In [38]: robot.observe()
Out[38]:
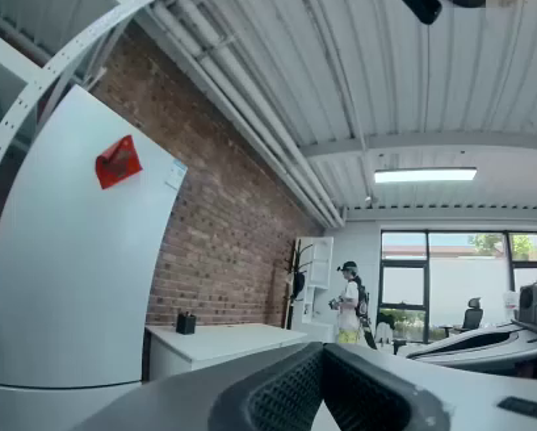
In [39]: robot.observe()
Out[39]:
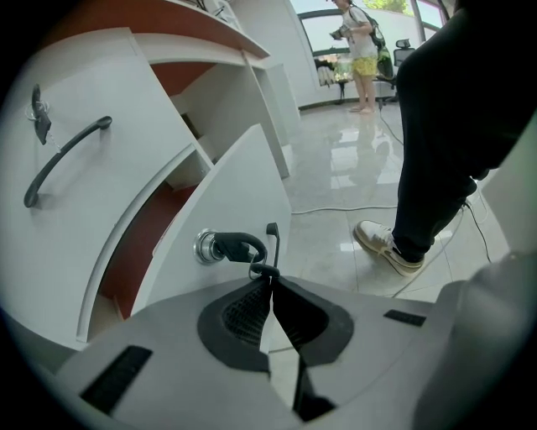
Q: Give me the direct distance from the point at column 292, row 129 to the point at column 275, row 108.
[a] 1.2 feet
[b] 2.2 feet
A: [b]
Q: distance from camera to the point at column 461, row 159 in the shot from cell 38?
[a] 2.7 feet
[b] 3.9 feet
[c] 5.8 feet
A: [c]
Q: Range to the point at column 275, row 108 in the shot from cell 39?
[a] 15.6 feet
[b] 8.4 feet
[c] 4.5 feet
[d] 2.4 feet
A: [d]
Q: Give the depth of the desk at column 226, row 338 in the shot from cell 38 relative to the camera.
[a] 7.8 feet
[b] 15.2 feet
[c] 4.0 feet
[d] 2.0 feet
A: [c]
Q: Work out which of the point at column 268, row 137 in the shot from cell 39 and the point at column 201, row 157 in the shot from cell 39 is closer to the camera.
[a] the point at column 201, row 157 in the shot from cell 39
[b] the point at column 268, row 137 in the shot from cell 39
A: [a]
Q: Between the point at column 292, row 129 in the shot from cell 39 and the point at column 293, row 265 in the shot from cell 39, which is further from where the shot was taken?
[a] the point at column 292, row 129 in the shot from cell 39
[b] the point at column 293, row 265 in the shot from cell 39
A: [a]
